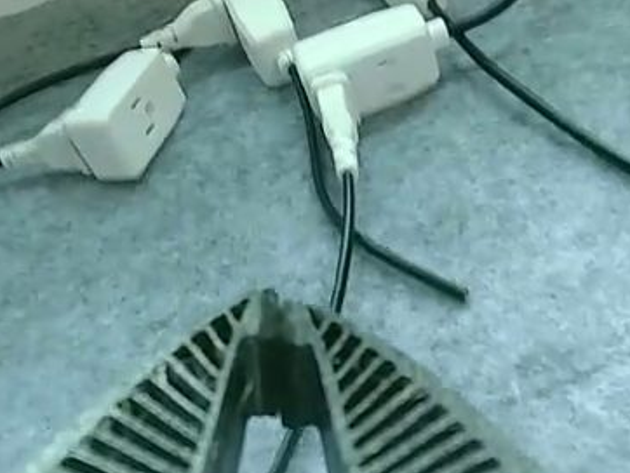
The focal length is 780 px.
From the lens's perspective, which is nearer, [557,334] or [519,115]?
[557,334]

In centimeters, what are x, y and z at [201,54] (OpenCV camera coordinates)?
(-5.9, -9.4, 40.0)

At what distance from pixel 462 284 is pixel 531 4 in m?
0.160

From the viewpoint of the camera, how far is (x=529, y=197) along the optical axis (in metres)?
0.280

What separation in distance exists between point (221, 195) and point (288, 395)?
8.43 inches

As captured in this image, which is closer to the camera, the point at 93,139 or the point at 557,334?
the point at 557,334

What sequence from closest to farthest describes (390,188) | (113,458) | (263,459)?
(113,458) → (263,459) → (390,188)

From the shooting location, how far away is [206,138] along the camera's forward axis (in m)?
0.355

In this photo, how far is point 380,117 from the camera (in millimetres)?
329

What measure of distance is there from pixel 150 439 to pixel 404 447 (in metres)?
0.030

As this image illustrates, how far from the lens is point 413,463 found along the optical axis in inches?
3.61

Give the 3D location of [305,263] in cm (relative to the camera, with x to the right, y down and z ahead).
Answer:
(-0.3, 1.0, 29.2)

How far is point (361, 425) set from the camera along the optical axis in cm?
10.0

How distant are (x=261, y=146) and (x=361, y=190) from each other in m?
0.058

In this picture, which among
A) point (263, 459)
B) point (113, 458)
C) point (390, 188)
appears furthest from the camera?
point (390, 188)

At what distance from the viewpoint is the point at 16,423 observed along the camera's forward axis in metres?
0.281

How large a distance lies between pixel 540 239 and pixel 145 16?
0.278 meters

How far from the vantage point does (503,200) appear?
28.2cm

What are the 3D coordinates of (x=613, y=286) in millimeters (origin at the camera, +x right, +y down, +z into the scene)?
(95, 16, 248)

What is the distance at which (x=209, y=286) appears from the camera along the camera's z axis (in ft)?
0.974

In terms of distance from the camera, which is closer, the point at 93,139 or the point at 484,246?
the point at 484,246

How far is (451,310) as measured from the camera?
0.258 metres
